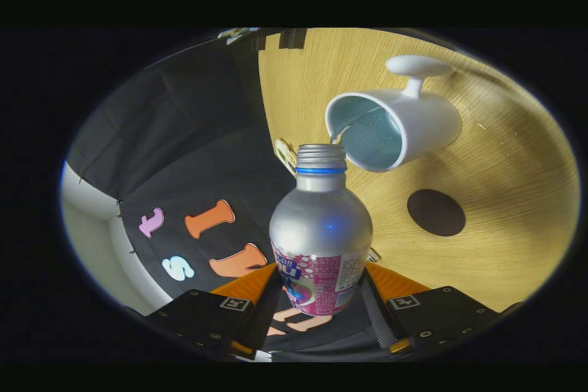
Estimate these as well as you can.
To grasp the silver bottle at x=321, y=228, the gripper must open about 5.9cm.
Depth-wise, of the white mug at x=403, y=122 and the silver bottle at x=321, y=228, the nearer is the white mug.
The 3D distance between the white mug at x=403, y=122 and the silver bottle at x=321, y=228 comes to 7.0cm.
